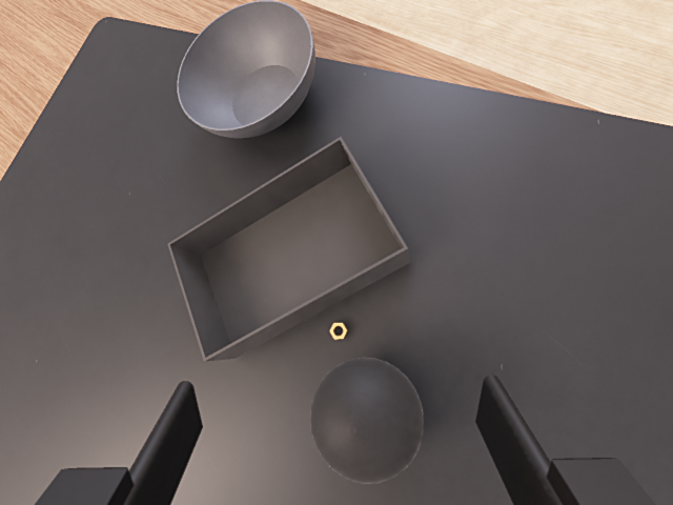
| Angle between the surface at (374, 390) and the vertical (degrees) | 52° |
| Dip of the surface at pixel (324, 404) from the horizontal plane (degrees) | 39° |
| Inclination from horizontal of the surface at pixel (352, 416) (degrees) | 9° |
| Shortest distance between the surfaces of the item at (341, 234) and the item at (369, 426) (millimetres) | 36 millimetres |
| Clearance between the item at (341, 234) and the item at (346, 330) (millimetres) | 12 millimetres |
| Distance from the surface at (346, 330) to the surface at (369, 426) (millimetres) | 69 millimetres |
